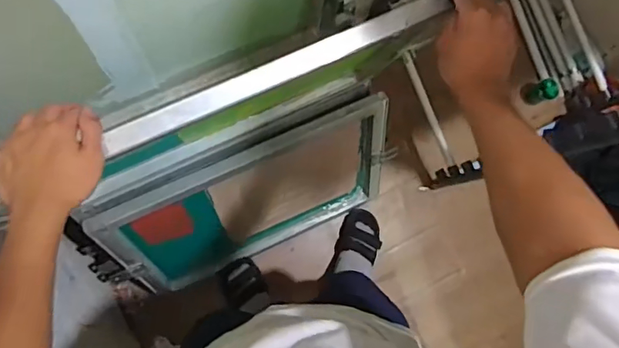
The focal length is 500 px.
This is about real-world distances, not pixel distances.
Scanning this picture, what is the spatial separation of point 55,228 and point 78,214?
0.54 m

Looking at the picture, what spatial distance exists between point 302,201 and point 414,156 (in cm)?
41.2

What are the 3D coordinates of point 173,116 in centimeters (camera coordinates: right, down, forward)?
(-14.9, -6.3, 54.6)

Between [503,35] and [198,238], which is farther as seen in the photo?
[198,238]

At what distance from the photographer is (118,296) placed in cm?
137.6

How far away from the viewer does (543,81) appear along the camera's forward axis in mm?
1565

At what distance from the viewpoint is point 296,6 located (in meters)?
0.89

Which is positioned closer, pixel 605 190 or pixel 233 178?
pixel 233 178

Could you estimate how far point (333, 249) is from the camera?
1.45 meters

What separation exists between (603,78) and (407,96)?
55.2cm

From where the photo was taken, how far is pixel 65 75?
2.767 ft

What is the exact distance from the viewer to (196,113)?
0.55 metres

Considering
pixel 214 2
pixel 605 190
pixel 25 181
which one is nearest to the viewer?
pixel 25 181

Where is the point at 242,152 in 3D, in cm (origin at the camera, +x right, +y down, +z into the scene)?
(-14.1, -4.6, 104.0)

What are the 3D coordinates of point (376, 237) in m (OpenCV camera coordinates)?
(0.193, 0.184, 1.443)

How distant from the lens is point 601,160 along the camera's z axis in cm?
162.3

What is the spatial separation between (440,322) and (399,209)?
1.146 feet

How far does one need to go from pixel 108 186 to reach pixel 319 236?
2.206 ft

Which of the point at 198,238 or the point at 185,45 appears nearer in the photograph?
the point at 185,45

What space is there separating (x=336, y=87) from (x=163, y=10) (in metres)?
0.40

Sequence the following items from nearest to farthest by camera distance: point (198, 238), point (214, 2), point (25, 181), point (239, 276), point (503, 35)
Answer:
point (25, 181) < point (503, 35) < point (214, 2) < point (198, 238) < point (239, 276)

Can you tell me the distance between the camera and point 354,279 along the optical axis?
0.95 metres

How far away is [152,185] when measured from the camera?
3.244 feet
